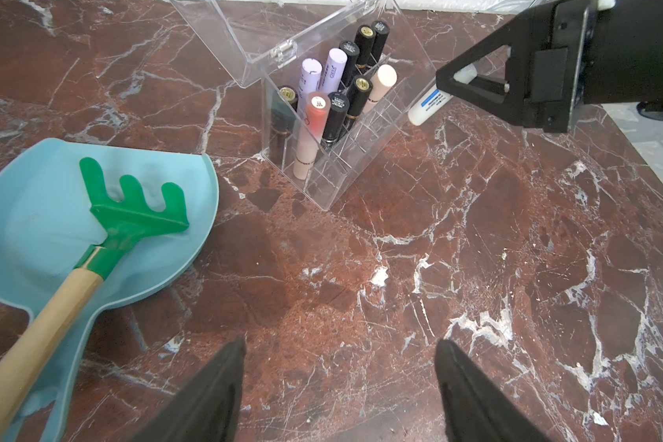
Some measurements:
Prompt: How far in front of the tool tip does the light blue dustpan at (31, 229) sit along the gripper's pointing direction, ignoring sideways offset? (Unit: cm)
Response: Approx. 10 cm.

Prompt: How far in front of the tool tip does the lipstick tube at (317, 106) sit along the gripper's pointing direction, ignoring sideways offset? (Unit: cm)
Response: Approx. 15 cm.

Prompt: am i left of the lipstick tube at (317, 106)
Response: nope

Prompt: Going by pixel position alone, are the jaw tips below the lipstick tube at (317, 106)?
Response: Yep.

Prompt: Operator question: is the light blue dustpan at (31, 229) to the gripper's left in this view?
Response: yep

